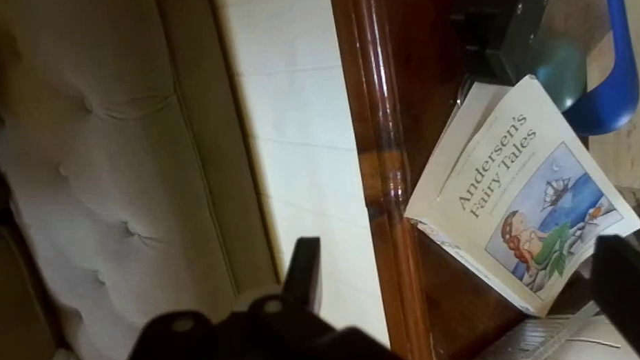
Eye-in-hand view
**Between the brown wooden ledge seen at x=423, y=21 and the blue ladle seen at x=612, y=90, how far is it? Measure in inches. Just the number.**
7.5

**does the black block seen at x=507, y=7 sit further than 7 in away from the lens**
Yes

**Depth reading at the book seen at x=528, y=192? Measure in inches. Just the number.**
14.9

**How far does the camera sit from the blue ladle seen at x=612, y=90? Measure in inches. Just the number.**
16.0

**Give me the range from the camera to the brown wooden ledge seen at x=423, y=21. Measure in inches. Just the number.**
13.3

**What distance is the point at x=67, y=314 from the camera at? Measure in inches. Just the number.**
31.6

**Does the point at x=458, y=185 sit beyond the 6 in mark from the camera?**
Yes

